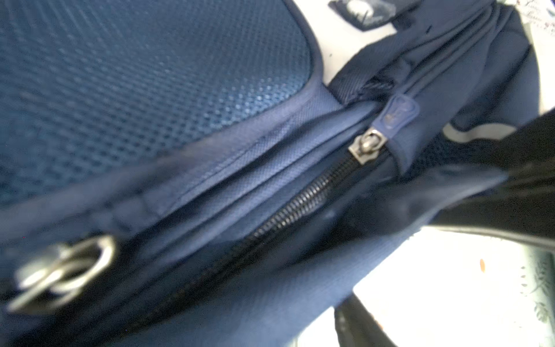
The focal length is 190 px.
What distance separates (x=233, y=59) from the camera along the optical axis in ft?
0.220

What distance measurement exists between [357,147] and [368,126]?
11mm

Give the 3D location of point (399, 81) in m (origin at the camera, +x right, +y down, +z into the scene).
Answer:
(0.052, -0.037, 0.082)

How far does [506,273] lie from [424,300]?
86mm

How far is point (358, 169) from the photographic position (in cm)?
7.6

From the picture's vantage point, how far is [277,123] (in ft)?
0.225

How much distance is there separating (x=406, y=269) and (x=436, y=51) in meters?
0.121

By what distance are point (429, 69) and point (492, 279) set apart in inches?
6.28

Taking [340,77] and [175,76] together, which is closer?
[175,76]

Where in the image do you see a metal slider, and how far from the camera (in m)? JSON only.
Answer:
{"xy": [368, 147], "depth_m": 0.076}

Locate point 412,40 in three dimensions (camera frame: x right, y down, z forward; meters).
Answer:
(0.061, -0.056, 0.088)

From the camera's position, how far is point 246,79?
6.5 cm

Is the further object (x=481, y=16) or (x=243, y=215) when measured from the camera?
(x=481, y=16)

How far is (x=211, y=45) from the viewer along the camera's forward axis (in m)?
0.068

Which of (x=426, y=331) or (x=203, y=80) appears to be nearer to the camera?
(x=203, y=80)

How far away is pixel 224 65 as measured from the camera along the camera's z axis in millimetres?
65

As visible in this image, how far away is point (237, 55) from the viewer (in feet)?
0.224

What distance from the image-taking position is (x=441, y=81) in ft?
0.301
